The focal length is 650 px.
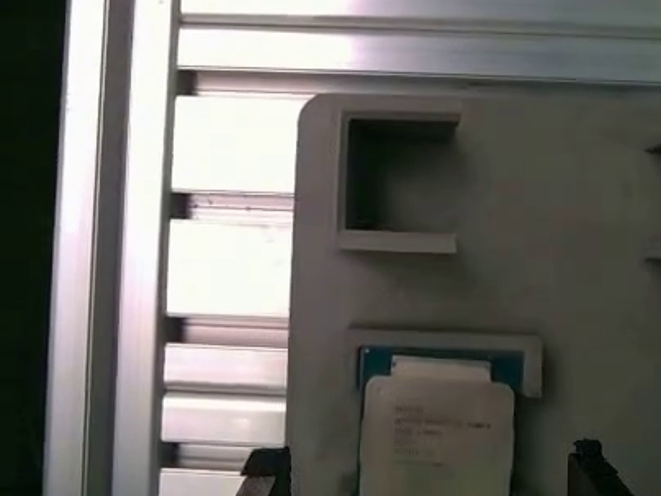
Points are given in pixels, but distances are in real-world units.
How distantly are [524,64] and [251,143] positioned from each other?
0.301ft

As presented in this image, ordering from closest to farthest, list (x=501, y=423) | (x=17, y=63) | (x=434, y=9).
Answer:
1. (x=501, y=423)
2. (x=434, y=9)
3. (x=17, y=63)

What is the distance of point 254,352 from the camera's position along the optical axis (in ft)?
0.702

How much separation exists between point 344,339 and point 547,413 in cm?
6.7

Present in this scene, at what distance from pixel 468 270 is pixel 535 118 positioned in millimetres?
52

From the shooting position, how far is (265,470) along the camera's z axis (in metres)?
0.138

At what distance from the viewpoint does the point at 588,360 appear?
195 mm

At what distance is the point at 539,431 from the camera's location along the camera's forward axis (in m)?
0.198

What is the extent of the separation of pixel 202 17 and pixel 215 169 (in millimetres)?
50

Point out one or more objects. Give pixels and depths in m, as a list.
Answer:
- cpu (437, 449): 0.186 m

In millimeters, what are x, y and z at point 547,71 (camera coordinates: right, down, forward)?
(70, -57, 201)

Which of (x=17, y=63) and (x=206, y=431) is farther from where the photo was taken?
(x=17, y=63)

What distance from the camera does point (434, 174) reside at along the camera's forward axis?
19.9cm

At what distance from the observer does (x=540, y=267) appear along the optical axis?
0.196 m

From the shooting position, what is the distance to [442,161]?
199 mm

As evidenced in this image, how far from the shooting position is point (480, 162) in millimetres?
198

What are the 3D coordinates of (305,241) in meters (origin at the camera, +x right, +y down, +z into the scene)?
(-0.008, -0.002, 0.204)

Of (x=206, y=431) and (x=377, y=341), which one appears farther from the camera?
(x=206, y=431)
